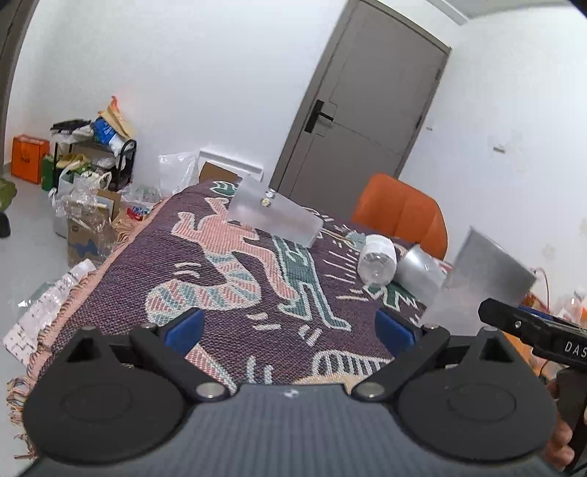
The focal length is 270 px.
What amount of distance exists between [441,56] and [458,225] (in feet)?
4.58

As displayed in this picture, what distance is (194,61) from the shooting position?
139.5cm

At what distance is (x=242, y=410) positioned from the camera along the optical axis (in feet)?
0.17

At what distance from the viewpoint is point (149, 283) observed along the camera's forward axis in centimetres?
25.9

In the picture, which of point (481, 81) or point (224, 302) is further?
point (481, 81)

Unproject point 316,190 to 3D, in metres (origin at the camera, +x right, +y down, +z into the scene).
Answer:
(0.179, -0.393, 1.917)

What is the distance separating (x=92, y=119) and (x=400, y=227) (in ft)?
6.79

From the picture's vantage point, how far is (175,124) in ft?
5.18

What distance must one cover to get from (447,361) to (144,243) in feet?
1.10

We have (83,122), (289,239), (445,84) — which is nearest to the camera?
(289,239)

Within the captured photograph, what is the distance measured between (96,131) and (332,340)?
185.6cm

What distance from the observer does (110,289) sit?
225 mm

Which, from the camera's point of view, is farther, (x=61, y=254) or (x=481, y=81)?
(x=481, y=81)

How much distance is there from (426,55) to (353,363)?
218.5cm

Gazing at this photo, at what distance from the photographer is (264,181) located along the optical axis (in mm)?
1855

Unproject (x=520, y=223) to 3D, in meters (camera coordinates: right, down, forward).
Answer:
(0.996, -0.095, 0.870)

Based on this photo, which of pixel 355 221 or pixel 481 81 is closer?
pixel 355 221

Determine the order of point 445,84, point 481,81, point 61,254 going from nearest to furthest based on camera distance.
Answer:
point 61,254
point 481,81
point 445,84

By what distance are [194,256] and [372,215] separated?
2.450ft

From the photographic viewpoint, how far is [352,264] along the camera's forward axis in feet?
1.62

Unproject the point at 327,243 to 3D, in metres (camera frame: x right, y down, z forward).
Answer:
(0.071, -0.004, 0.532)

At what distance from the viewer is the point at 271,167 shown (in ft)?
5.97

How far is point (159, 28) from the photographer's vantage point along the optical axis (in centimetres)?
121.5
